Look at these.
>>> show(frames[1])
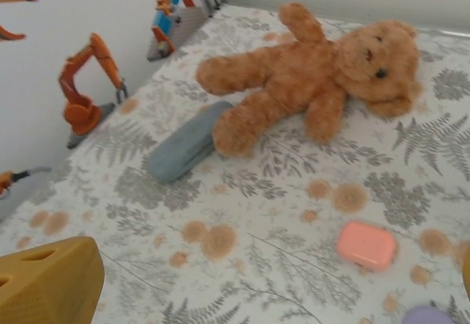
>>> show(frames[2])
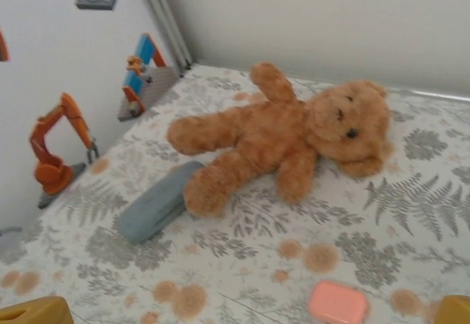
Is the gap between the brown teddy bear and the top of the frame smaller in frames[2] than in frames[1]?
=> no
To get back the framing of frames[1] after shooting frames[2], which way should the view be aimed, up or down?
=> down
